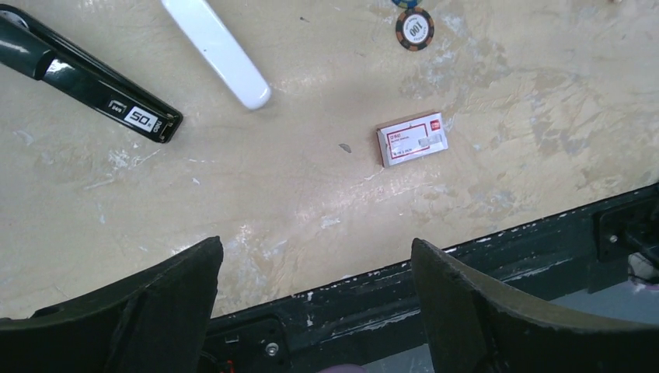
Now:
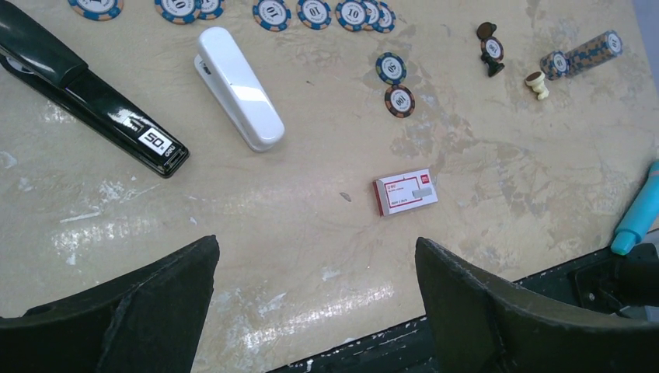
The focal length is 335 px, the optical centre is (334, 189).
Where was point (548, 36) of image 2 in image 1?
out of view
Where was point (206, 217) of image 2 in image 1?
[207, 178]
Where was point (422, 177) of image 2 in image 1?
[432, 123]
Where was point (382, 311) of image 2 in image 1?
[380, 253]
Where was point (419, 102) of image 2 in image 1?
[440, 28]
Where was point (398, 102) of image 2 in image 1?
[412, 31]
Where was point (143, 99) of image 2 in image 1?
[127, 62]
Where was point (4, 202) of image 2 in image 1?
[35, 175]
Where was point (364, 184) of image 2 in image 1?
[365, 133]
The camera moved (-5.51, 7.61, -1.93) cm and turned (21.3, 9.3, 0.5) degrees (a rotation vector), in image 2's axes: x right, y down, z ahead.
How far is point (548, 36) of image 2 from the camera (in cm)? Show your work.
Same point in image 1: out of view, so can't triangulate
Depth ≈ 51.7 cm
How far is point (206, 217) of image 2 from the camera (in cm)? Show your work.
Same point in image 1: (207, 178)
Lens distortion: small
With the camera's turn undone = (207, 178) rotated by (-21.3, -9.3, -0.5) degrees = (129, 314)
Parallax in y = 314 - 217 = 97 px
Pixels from centre = 314 - 189 = 125 px
Depth = (focal length * move down - pixels from centre * move ahead) / parallax = (335 * 7.61 - 125 * (-1.93)) / 97 = (2549.35 - (-241.25)) / 97 = 2790.6 / 97 = 28.8 cm
